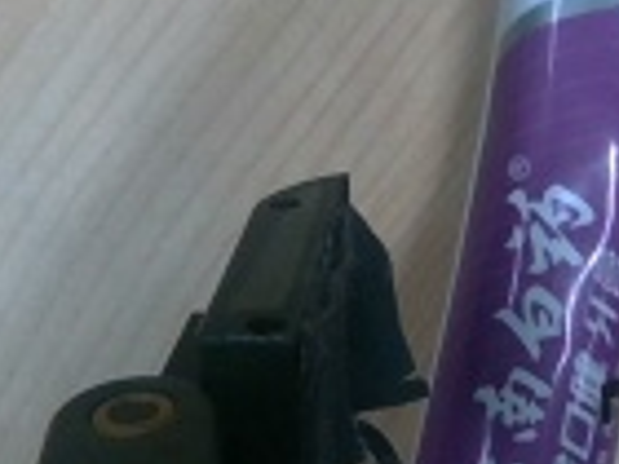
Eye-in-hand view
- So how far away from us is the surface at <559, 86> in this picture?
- 14 cm.
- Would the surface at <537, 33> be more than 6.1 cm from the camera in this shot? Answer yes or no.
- Yes.
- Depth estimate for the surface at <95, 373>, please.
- 17 cm.
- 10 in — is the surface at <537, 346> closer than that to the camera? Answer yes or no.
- Yes.
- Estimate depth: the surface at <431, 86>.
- 16 cm.
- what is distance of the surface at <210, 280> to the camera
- 16 cm.
